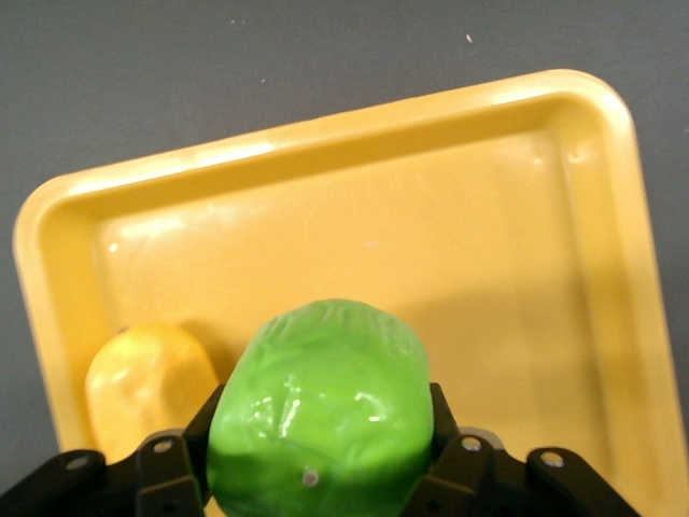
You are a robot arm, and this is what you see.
camera-nearest of the green apple at (319, 404) and the potato at (144, 387) ... the green apple
the spot at pixel (82, 439) camera depth ... 21.4 cm
the spot at pixel (43, 427) depth estimate ... 26.1 cm
farther from camera (the spot at pixel (602, 220) vs the spot at pixel (432, 429)) ... the spot at pixel (602, 220)
depth to the tray floor at (452, 214) ... 24.1 cm
the potato at (144, 387)–the tray floor at (452, 214) distance ... 18.3 cm
the spot at pixel (60, 396) depth ... 21.5 cm
the spot at pixel (67, 178) depth value ... 21.8 cm
